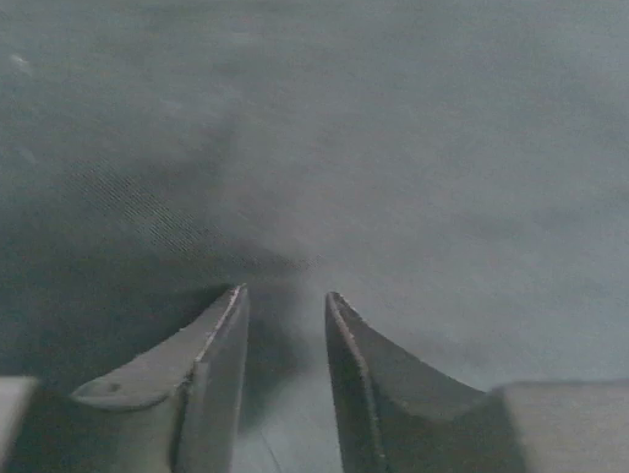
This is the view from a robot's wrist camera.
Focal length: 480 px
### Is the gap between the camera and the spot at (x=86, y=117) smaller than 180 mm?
yes

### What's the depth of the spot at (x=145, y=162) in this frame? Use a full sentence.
In this image, the depth of the spot at (x=145, y=162) is roughly 127 mm.

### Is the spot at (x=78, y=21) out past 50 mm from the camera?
yes

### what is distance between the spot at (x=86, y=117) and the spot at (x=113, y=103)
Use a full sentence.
A straight line from the spot at (x=86, y=117) to the spot at (x=113, y=103) would be 7 mm long.

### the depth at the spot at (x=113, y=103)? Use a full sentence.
Looking through the camera, the spot at (x=113, y=103) is about 118 mm away.

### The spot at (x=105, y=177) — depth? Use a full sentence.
Seen from the camera, the spot at (x=105, y=177) lies at a depth of 125 mm.

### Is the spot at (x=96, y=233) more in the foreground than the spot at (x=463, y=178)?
yes

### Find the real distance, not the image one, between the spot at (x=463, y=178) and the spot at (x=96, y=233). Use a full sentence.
The distance from the spot at (x=463, y=178) to the spot at (x=96, y=233) is 120 mm.

